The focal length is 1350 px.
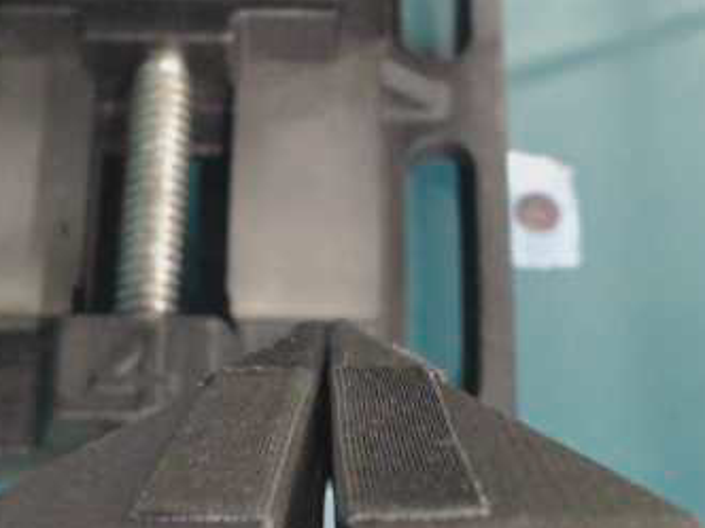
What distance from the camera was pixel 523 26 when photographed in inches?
13.62

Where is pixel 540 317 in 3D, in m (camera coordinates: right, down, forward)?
(0.044, 0.012, 0.315)

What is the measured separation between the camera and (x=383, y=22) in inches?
12.14

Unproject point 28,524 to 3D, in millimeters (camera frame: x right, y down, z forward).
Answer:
(-21, 17, 87)

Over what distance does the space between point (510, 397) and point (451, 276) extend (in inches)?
1.33

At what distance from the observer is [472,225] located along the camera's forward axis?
1.044 feet

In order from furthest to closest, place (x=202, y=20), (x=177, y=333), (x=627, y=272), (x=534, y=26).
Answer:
1. (x=534, y=26)
2. (x=627, y=272)
3. (x=202, y=20)
4. (x=177, y=333)

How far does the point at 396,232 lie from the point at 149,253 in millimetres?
65

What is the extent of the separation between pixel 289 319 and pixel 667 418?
0.091m

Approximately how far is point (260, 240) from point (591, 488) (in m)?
0.205

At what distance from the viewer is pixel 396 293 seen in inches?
12.04

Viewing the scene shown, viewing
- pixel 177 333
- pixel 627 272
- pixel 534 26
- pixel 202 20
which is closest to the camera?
pixel 177 333

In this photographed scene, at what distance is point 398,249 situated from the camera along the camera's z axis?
310 mm

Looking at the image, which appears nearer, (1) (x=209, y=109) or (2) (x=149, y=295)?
(2) (x=149, y=295)

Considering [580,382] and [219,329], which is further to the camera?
[580,382]

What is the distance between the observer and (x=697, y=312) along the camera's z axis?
317 mm

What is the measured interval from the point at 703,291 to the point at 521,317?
0.044 meters

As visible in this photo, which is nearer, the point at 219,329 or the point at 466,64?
the point at 219,329

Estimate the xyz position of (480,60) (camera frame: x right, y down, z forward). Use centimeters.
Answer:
(3.1, -5.0, 33.2)

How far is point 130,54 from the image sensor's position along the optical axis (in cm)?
29.4

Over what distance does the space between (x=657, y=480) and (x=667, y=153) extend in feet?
0.272

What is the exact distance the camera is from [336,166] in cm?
30.1

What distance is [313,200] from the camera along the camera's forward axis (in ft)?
0.977
